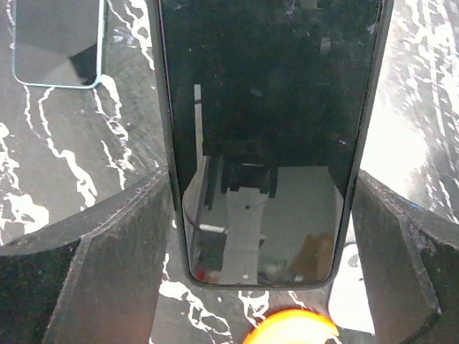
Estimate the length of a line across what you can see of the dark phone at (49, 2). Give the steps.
True size ≈ 7.5 cm
Edges: (15, 1), (104, 4)
Size in the image = √((104 − 15)² + (4 − 1)²) = 89 px
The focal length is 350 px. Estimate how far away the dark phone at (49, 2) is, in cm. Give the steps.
Depth = focal length × true size / size in the image = 350 × 7.5 / 89 = 29.5 cm
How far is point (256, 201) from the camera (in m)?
0.135
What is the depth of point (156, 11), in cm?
10.3
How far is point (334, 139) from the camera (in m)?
0.124
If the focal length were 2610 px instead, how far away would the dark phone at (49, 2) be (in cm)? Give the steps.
Depth = focal length × true size / size in the image = 2610 × 7.5 / 89 = 219.9 cm
